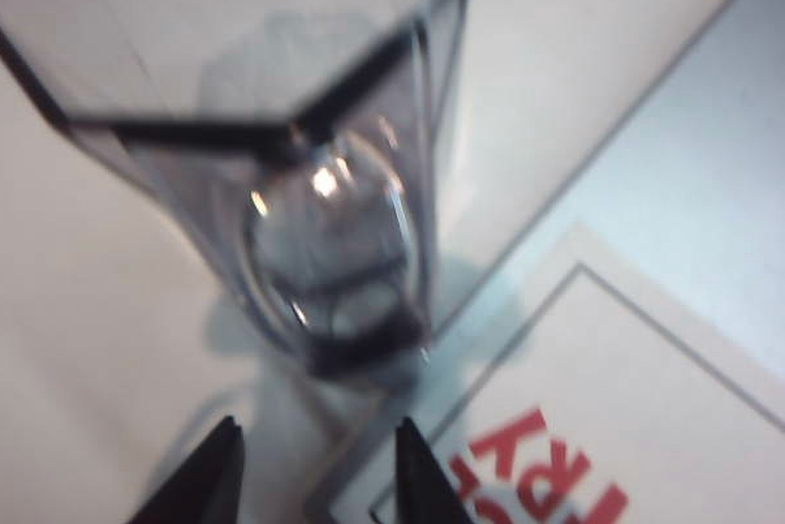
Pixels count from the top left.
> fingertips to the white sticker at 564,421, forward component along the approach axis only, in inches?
1.2 in
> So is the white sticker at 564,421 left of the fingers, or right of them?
right
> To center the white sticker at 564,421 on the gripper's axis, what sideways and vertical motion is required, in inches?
right by 2.0 in and down by 1.2 in
